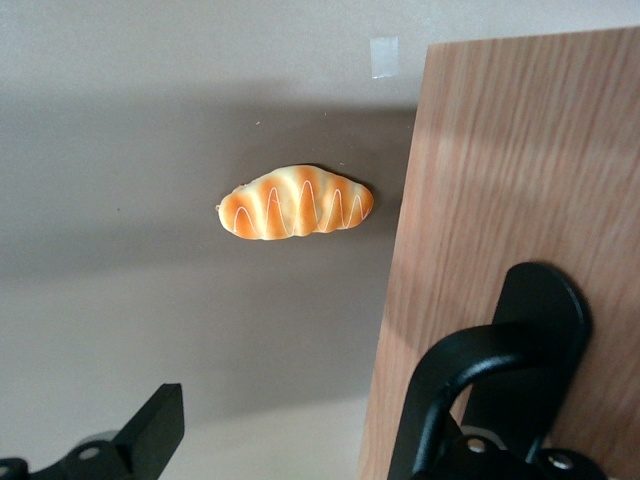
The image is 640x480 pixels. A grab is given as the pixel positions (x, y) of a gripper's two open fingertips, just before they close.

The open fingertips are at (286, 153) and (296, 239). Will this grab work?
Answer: Yes

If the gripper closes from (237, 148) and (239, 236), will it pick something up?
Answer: No

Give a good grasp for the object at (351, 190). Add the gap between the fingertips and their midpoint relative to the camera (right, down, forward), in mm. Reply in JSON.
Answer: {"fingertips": [[295, 153], [298, 238]], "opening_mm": 80, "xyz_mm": [-23, -43, 347]}

